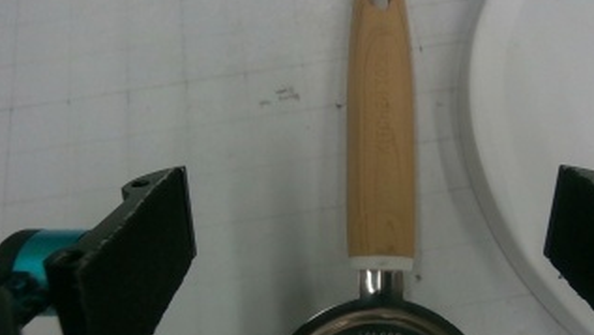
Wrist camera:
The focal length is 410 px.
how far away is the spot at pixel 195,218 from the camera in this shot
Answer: Close to 15.2 cm.
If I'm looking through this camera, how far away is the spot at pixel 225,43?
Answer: 16.9 cm or so.
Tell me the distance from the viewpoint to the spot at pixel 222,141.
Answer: Looks like 15.8 cm.
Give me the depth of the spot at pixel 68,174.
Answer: Around 16.3 cm.
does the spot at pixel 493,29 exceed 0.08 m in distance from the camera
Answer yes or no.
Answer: Yes.
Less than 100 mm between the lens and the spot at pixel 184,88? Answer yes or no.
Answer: No.
